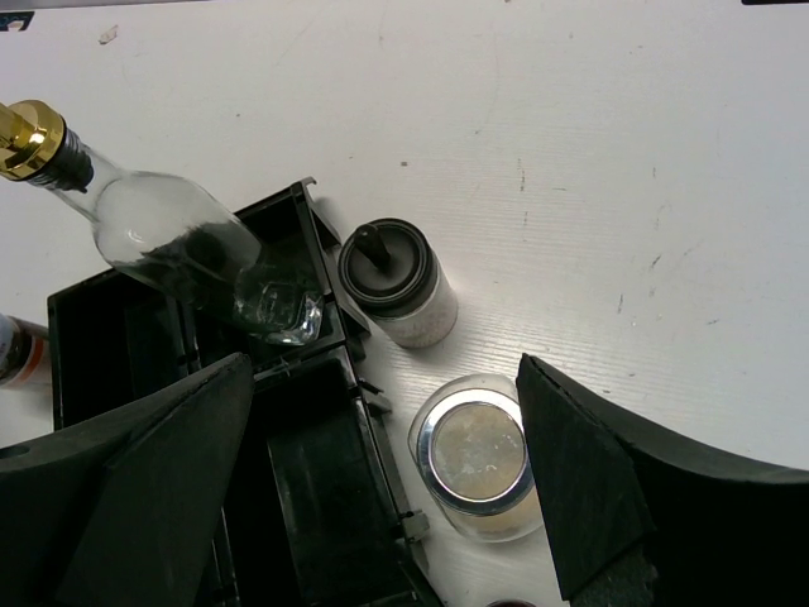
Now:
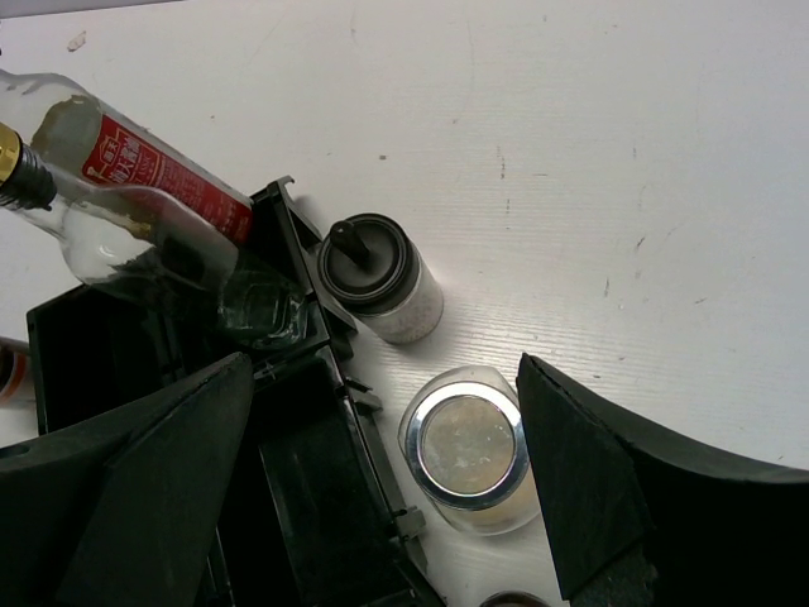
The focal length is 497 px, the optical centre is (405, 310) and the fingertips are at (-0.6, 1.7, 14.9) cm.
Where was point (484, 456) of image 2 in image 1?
[491, 464]
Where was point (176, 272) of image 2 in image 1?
[198, 261]
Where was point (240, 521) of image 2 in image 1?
[247, 515]
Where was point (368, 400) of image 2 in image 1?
[379, 402]
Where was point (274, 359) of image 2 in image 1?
[290, 356]
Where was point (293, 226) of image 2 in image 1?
[315, 227]
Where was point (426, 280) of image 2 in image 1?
[443, 287]
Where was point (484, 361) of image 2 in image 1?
[496, 369]
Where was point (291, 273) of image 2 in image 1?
[310, 272]
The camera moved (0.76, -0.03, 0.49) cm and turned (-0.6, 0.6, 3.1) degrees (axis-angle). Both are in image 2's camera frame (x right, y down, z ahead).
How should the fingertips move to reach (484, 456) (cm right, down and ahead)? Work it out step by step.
Same point in image 1: (491, 464)
Lens distortion: small
With the camera's turn undone = (491, 464) rotated by (0.6, -0.6, -3.1) degrees = (493, 453)
Shift in x = 493 − 484 = 9 px, too small to triangulate
Depth by eye ≈ 26.4 cm
Right of the camera = (x − centre x) × depth ÷ focal length = (484 − 405) × 26.4 ÷ 497 = 4.2 cm
Down from the camera = (y − centre y) × depth ÷ focal length = (456 − 310) × 26.4 ÷ 497 = 7.8 cm
Offset = (right, down, depth) − fingertips = (4.2, 7.8, 26.4) − (-0.6, 1.7, 14.9) = (4.8, 6.1, 11.5) cm
Between the fingers? no
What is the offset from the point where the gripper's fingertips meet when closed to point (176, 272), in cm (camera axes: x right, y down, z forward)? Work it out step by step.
Same point in image 1: (198, 261)
Lens distortion: small, but the point shifts too little to triangulate reliably
Depth by eye ≈ 27.1 cm
Right of the camera = (x − centre x) × depth ÷ focal length = (176 − 405) × 27.1 ÷ 497 = -12.5 cm
Down from the camera = (y − centre y) × depth ÷ focal length = (272 − 310) × 27.1 ÷ 497 = -2.1 cm
Offset = (right, down, depth) − fingertips = (-12.5, -2.1, 27.1) − (-0.6, 1.7, 14.9) = (-11.9, -3.8, 12.2) cm
Between the fingers? no
